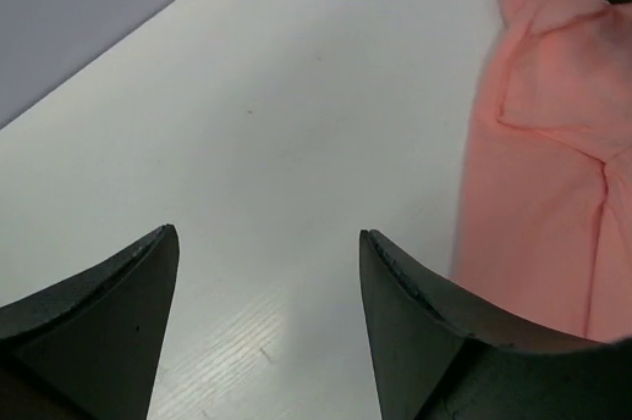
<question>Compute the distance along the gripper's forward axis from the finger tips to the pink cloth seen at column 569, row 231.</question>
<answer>About 12.9 cm.</answer>
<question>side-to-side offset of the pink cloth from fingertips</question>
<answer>22.8 cm right.</answer>
